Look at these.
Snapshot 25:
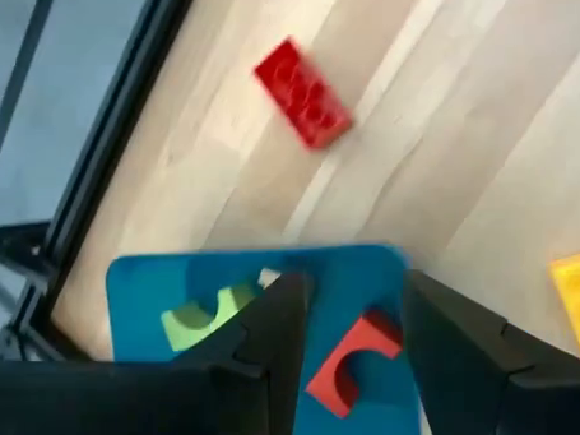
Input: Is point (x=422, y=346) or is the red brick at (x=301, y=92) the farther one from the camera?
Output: The red brick at (x=301, y=92) is the farther one.
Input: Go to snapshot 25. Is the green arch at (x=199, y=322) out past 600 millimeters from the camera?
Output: no
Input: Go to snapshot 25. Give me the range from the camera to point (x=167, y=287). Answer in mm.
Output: Point (x=167, y=287) sits about 300 millimeters away.
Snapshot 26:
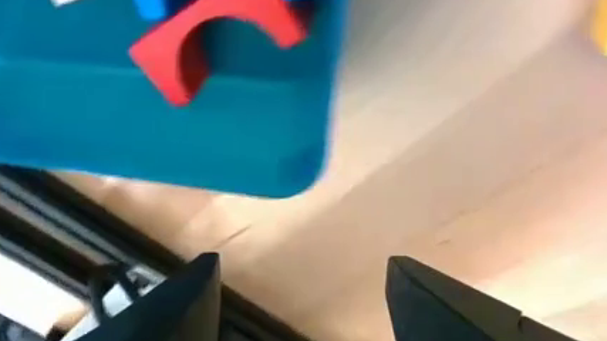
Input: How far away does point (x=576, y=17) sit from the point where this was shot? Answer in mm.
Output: 179 millimeters from the camera.
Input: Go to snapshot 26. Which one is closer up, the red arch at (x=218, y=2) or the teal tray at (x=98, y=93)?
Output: The red arch is closest.
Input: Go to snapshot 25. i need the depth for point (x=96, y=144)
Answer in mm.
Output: Looks like 322 millimeters.
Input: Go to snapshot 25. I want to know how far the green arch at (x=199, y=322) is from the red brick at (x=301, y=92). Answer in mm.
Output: That's roughly 169 millimeters.
